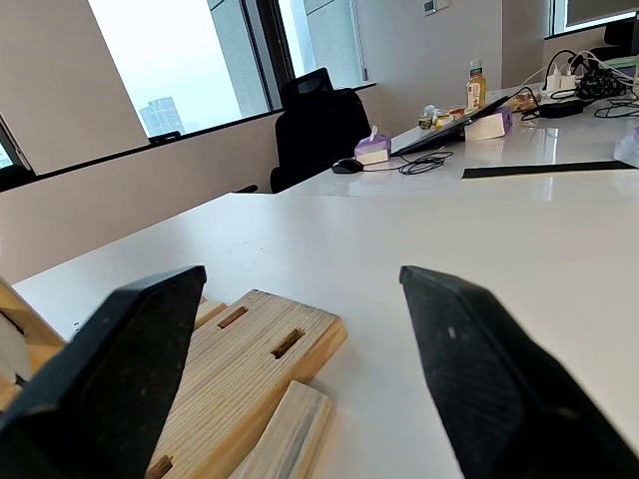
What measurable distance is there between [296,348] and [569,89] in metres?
1.31

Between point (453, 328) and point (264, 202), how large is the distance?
0.78 m

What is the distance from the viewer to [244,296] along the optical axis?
14.03 inches

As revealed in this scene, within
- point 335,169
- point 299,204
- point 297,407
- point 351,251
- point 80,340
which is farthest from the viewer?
point 335,169

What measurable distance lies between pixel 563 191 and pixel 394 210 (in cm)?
24.1

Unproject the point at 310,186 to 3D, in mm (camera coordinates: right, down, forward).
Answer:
(0, -201, 849)

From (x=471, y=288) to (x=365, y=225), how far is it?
0.45m

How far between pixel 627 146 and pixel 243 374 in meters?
0.65

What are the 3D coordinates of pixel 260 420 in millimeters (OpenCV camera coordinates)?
(-36, 117, 217)

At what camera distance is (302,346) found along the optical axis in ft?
0.85

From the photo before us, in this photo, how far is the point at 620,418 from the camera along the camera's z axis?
0.17 m

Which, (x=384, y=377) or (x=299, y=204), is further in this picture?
(x=299, y=204)

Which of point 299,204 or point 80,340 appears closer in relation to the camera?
point 80,340

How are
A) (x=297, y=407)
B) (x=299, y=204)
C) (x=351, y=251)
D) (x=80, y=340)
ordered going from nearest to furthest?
(x=80, y=340) → (x=297, y=407) → (x=351, y=251) → (x=299, y=204)

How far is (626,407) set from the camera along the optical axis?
7.01 inches

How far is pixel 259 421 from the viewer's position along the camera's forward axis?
0.22m

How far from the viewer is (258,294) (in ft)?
1.15

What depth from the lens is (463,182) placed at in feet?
1.90

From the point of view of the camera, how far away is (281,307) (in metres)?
0.32

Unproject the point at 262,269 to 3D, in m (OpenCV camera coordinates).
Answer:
(-0.074, 0.019, 0.465)

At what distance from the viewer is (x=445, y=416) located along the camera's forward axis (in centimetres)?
7.8

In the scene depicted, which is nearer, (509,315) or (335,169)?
(509,315)

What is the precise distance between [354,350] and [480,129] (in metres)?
0.80
